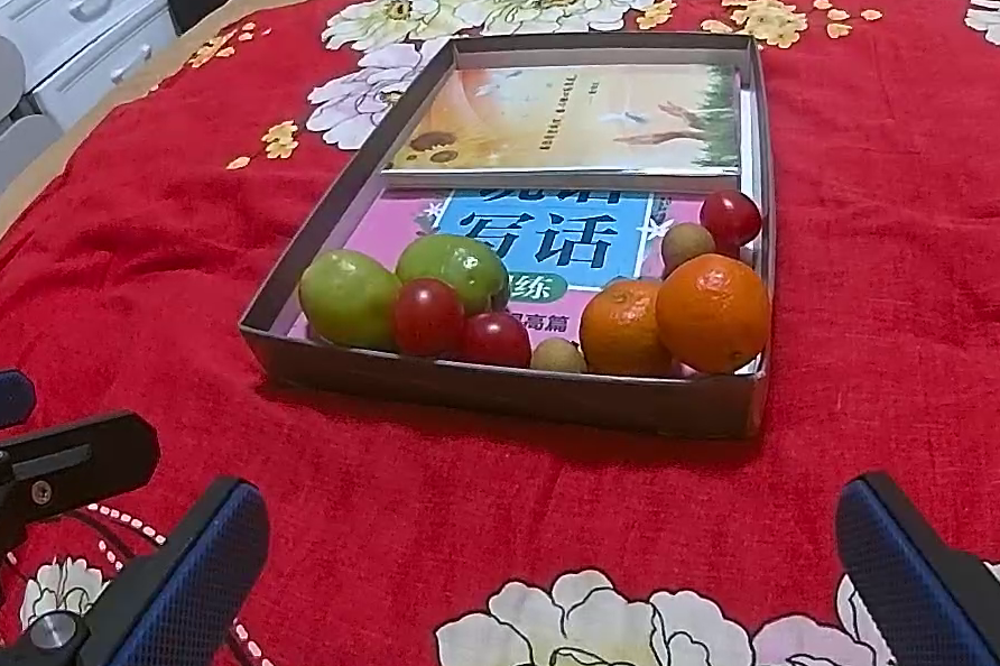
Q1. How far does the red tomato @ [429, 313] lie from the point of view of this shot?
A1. Approx. 25.7 cm.

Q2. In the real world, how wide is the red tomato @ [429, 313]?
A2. Approx. 2.8 cm.

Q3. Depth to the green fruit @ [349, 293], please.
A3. Approx. 26.5 cm.

